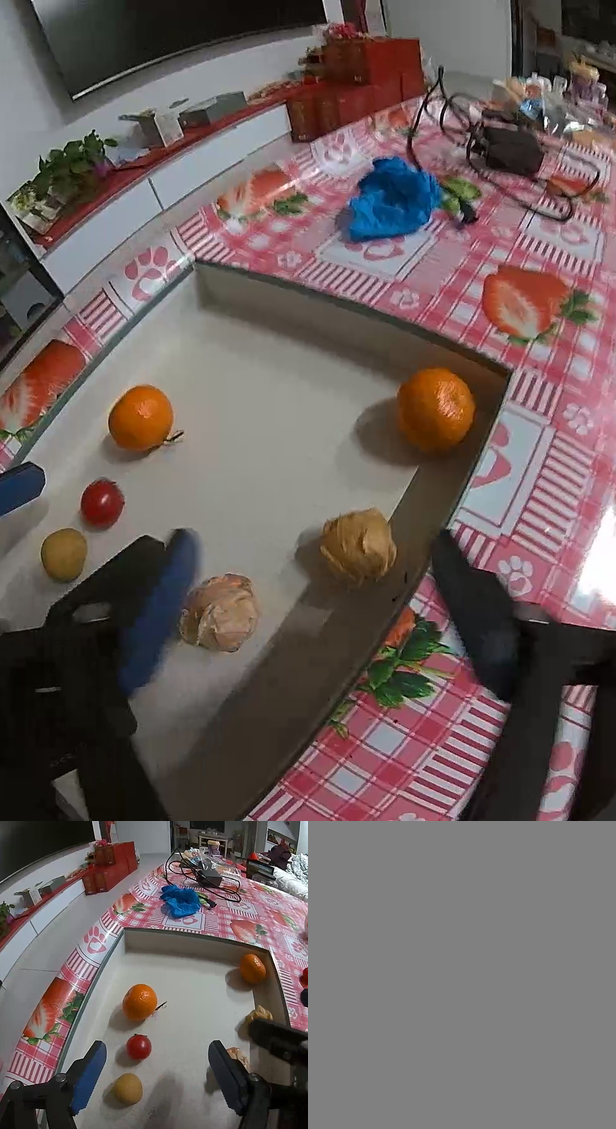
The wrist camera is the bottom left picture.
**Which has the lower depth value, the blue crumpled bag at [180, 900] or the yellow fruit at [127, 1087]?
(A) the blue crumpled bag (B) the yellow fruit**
(B)

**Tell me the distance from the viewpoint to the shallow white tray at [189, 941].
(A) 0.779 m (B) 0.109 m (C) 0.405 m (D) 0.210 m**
(D)

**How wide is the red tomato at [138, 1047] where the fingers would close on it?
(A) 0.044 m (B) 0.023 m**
(B)

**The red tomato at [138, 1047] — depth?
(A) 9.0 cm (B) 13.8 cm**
(B)

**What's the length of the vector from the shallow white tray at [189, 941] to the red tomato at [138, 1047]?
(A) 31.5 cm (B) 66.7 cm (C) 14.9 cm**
(C)

